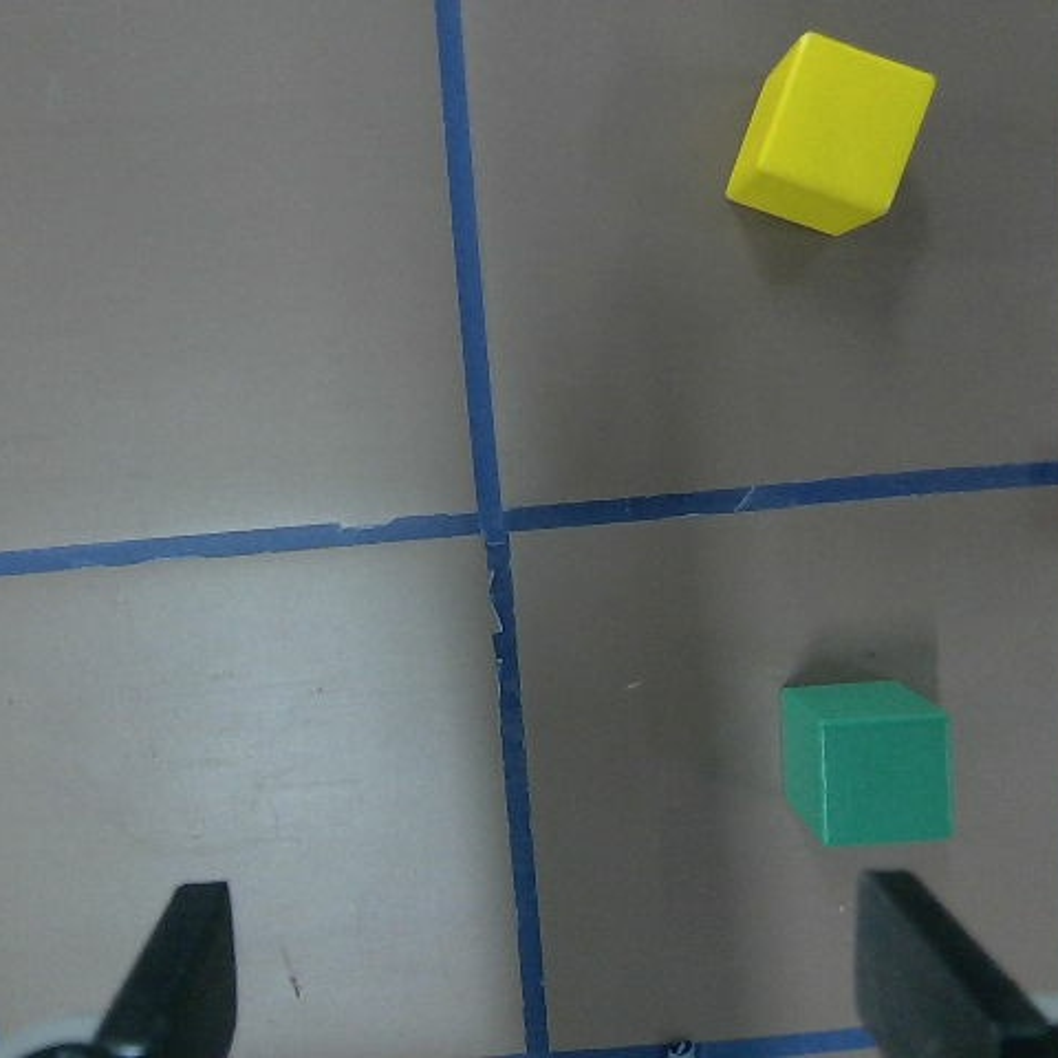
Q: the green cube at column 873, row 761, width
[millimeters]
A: 63
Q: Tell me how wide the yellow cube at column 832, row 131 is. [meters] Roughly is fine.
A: 0.06
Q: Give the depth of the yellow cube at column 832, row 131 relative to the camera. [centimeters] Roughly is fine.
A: 35
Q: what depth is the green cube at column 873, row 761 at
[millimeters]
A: 375
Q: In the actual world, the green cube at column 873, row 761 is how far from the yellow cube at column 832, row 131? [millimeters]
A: 225
